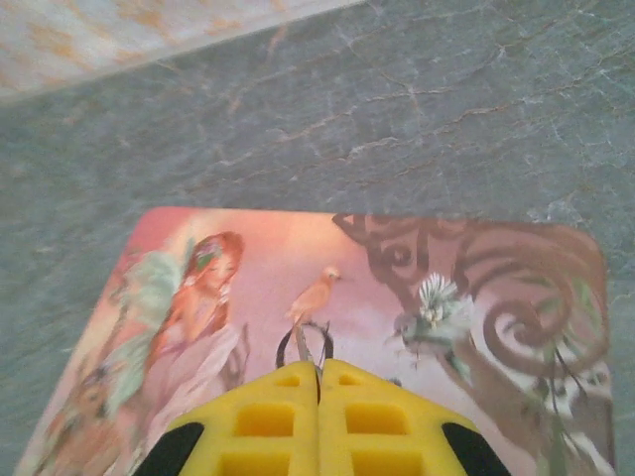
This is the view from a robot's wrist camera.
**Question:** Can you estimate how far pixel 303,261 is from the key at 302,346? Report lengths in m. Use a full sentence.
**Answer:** In the real scene, the key at 302,346 and pixel 303,261 are separated by 0.041 metres, point to point.

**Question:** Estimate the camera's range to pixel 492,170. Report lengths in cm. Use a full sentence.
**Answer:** Pixel 492,170 appears at a camera distance of 25.5 centimetres.

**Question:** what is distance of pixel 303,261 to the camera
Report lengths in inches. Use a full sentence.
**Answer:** The range from the camera to pixel 303,261 is 7.5 inches.

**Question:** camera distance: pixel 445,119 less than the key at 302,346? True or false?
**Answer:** false

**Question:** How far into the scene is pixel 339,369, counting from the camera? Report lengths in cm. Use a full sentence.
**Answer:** The z-distance from the camera to pixel 339,369 is 8.5 centimetres.

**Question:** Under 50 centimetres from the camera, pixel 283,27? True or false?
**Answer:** true

